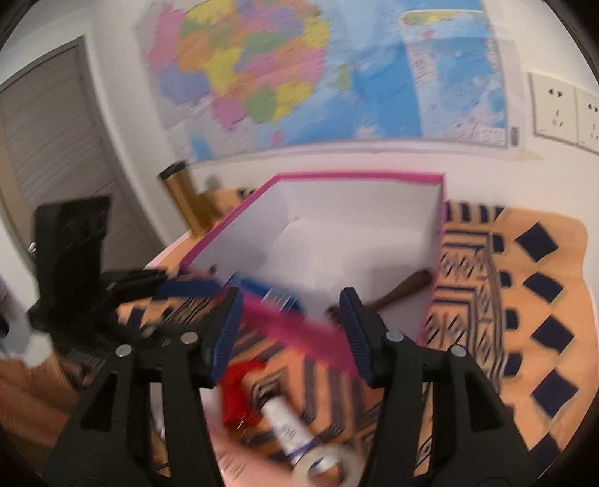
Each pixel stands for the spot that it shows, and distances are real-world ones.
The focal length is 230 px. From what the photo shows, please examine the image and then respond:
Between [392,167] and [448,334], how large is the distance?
0.834 ft

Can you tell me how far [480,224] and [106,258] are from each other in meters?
1.697

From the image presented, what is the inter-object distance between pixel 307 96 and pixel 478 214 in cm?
32.5

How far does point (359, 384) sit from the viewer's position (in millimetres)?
190

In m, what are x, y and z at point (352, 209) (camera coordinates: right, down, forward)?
(0.102, -0.043, 0.371)

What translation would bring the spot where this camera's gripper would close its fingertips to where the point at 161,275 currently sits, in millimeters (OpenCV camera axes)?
(-125, 2, 64)

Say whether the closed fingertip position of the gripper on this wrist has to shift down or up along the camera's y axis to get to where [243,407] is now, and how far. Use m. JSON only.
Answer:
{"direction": "down", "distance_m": 0.142}

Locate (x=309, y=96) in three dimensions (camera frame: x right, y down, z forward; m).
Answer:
(0.030, -0.230, 0.331)

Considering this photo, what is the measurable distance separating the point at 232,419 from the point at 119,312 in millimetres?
398

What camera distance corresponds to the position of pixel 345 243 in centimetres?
36.6

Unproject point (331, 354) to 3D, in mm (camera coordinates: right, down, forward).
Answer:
(36, 105, 183)

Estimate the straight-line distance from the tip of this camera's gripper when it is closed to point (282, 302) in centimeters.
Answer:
11.6

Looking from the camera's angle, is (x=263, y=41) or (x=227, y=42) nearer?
(x=263, y=41)

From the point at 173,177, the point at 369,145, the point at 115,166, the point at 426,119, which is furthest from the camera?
the point at 115,166

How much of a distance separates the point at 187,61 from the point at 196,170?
36.2cm

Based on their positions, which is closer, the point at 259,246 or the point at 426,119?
the point at 426,119

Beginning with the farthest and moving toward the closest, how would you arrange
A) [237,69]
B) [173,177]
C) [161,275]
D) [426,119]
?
[173,177] → [237,69] → [426,119] → [161,275]

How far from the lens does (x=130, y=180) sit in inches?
46.36

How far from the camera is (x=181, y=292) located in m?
0.187

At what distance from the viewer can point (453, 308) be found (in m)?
0.215

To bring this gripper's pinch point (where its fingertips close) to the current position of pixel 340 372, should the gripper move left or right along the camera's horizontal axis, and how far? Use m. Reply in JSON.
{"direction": "right", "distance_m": 0.052}

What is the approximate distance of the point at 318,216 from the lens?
0.427m

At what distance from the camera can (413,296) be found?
244 mm

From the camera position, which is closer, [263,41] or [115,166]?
[263,41]

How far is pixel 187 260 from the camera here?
294 millimetres

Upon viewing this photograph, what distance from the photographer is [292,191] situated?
423mm

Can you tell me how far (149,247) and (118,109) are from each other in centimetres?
92.1
